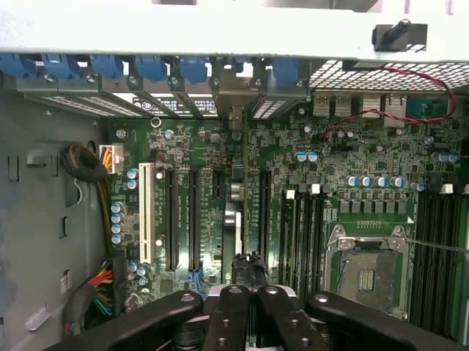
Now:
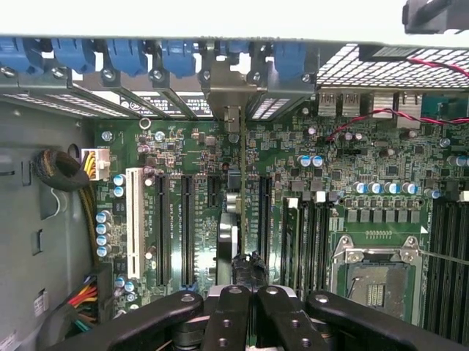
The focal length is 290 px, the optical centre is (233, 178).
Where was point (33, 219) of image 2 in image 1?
[59, 207]
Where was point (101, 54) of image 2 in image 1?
[127, 63]
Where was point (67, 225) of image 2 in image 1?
[86, 214]
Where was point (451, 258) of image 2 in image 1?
[434, 245]
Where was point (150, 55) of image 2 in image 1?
[168, 64]
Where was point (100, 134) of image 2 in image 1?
[114, 132]
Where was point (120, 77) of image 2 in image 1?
[143, 83]
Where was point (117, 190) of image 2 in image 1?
[130, 183]
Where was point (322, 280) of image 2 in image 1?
[317, 266]
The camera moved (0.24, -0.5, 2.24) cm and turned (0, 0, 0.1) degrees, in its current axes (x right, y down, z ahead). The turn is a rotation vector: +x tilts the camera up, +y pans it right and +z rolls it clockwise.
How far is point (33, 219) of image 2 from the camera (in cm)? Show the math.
Match in image 1: (59, 207)
Lens distortion: small
Corrected for the turn = (59, 207) rotated by (0, 0, -0.1) degrees = (59, 207)
Parallax in x = 59 - 33 = 26 px
Pixels from centre = 59 - 233 = -174 px
Depth = (focal length × move right - pixels from centre × move ahead) / parallax = (290 × 0.24 - (-174) × 2.24) / 26 = (69.6 - (-389.76)) / 26 = 459.36 / 26 = 17.7 cm
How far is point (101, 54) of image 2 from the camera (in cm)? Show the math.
Match in image 1: (127, 63)
Lens distortion: small
Corrected for the turn = (127, 63) rotated by (0, 0, -0.1) degrees = (127, 63)
Parallax in x = 127 - 101 = 26 px
Pixels from centre = 127 - 233 = -106 px
Depth = (focal length × move right - pixels from centre × move ahead) / parallax = (290 × 0.24 - (-106) × 2.24) / 26 = (69.6 - (-237.44)) / 26 = 307.04 / 26 = 11.8 cm
